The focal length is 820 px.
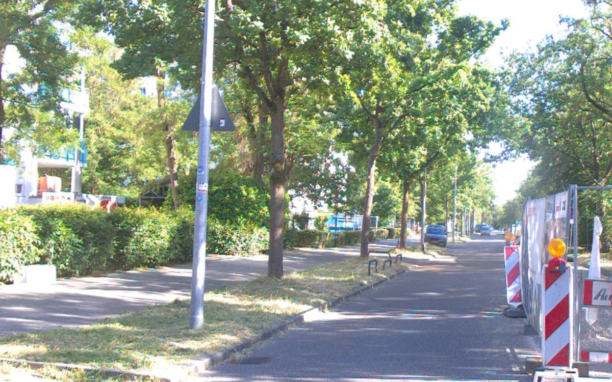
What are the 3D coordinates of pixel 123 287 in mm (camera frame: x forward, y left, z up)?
(18144, 3922, -1981)

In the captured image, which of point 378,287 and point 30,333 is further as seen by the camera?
point 378,287

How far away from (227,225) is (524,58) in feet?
69.4

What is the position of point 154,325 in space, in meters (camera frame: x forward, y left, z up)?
(12.16, 2.18, -1.87)

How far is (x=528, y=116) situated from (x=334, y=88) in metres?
26.9

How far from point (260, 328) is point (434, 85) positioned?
66.2 ft

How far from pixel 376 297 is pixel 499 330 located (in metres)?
6.57

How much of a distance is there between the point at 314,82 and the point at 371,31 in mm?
5983

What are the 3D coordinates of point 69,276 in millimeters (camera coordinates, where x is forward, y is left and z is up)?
(20003, 5554, -1933)

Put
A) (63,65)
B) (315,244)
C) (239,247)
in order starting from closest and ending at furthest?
(63,65) → (239,247) → (315,244)

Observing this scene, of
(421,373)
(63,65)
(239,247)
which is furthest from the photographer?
(239,247)

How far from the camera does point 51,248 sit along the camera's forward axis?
18426 mm

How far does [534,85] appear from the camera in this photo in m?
46.4

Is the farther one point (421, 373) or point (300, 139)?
point (300, 139)

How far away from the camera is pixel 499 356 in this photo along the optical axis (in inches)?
396

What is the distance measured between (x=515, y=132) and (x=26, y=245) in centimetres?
3095

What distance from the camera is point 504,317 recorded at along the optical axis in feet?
47.6

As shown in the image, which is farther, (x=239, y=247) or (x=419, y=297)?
(x=239, y=247)

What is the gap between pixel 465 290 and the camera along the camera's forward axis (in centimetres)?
2078

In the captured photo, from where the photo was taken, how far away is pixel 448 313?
15.2 m

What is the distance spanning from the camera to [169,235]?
2435cm

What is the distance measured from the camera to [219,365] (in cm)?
990

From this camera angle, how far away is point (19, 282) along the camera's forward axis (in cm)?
1735
